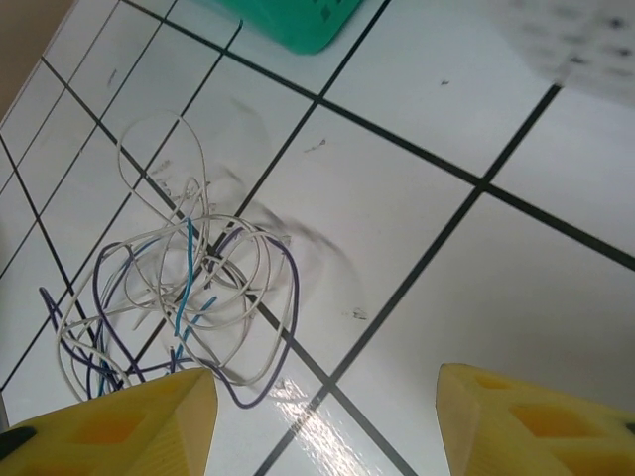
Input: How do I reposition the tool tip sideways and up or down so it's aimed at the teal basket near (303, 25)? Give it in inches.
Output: left 0.4 inches, up 3.2 inches
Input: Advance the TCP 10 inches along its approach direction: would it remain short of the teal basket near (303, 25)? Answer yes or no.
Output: no
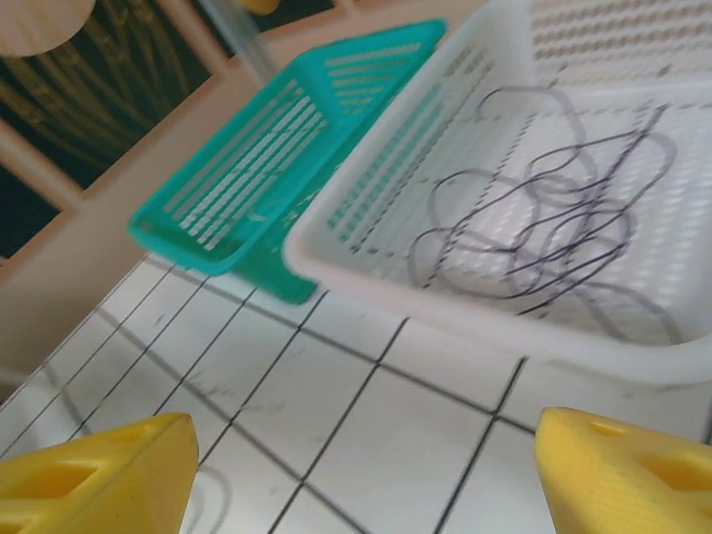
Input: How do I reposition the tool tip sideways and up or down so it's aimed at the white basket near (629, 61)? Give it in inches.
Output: right 9.4 inches, up 2.6 inches
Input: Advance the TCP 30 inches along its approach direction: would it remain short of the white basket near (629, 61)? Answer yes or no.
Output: no
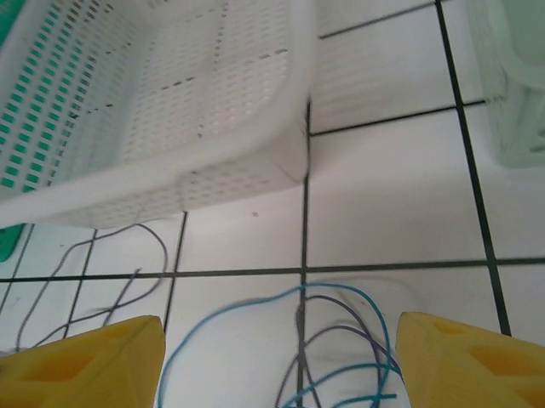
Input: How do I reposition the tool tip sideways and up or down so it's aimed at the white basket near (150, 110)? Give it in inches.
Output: left 5.0 inches, up 0.4 inches
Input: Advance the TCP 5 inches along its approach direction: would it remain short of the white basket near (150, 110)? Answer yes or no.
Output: yes
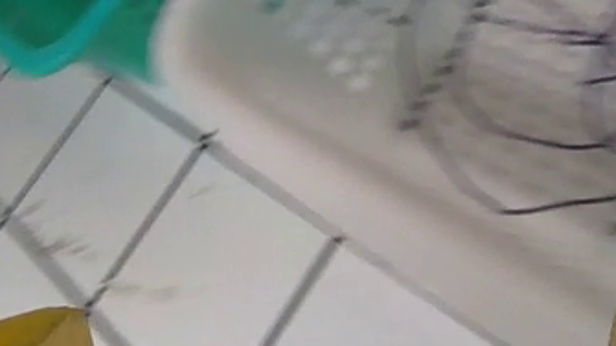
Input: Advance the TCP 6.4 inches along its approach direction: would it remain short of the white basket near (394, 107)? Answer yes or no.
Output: yes
